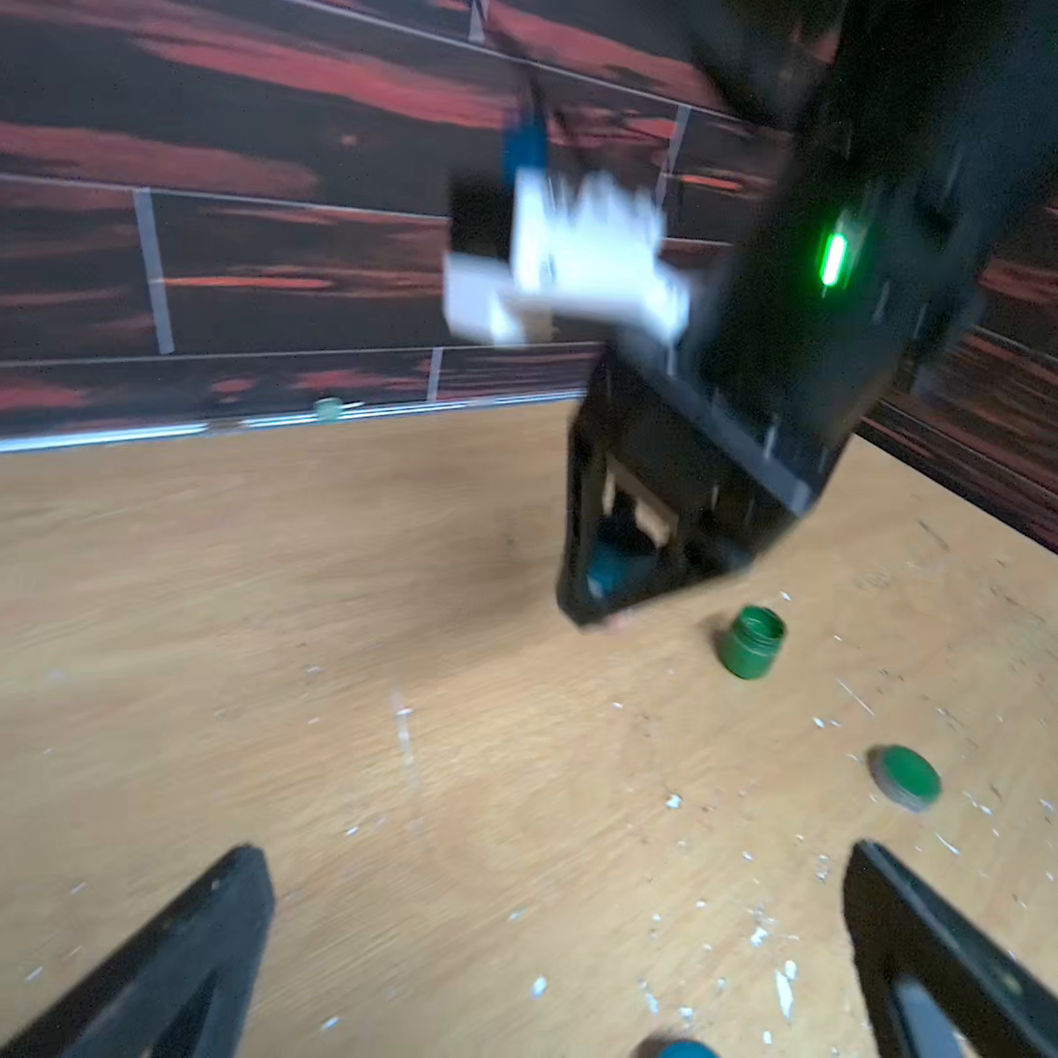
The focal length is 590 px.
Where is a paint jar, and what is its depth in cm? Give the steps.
Pixel: (748, 648)
Edge pixels: (735, 674), (767, 609)
Size in pixels = sqrt((767 - 735)**2 + (674 - 609)**2) = 72 px
Real size ~ 4.3 cm
Distance from the camera = focal length * real size / size in pixels = 590 * 4.3 / 72 = 35.2 cm
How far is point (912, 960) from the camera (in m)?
0.078
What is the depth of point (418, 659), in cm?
32.9
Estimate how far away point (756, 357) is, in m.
0.143
